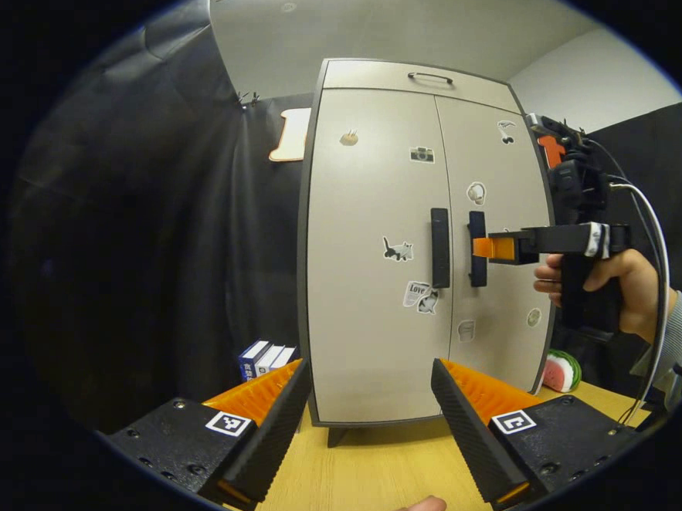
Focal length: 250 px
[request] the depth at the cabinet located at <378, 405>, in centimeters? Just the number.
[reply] 39.8
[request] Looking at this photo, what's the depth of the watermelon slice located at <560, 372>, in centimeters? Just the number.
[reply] 42.8
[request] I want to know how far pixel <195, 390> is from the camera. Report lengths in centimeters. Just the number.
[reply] 57.4
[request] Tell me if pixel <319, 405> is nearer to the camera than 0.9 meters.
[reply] yes
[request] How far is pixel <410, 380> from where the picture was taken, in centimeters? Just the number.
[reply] 39.5
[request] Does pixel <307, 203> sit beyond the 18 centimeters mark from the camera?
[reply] yes
